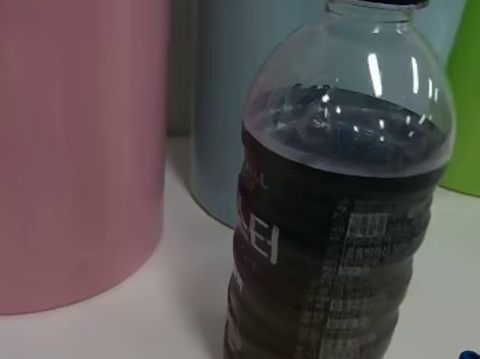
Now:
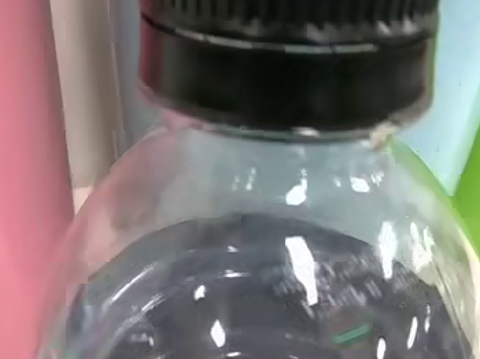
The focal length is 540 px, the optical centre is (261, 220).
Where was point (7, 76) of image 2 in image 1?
[155, 24]
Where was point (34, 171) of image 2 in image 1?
[158, 93]
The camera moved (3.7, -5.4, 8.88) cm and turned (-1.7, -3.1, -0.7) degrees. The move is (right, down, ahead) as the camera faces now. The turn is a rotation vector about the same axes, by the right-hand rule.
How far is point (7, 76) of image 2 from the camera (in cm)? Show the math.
Match in image 1: (155, 24)
Lens distortion: small
Without the rotation = (155, 24) rotated by (1.7, 3.1, 0.7) degrees = (187, 6)
Shift in x = 187 - 7 = 180 px
Pixels from centre = 187 - 261 = -74 px
Depth = (focal length * move right - pixels from centre * move ahead) / shift = (540 * 3.7 - (-74) * 8.88) / 180 = (1998 - (-657.12)) / 180 = 2655.12 / 180 = 14.8 cm
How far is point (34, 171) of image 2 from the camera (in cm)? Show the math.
Match in image 1: (158, 93)
Lens distortion: small
Without the rotation = (158, 93) rotated by (1.7, 3.1, 0.7) degrees = (189, 76)
Shift in x = 189 - 34 = 155 px
Pixels from centre = 189 - 261 = -72 px
Depth = (focal length * move right - pixels from centre * move ahead) / shift = (540 * 3.7 - (-72) * 8.88) / 155 = (1998 - (-639.36)) / 155 = 2637.36 / 155 = 17.0 cm
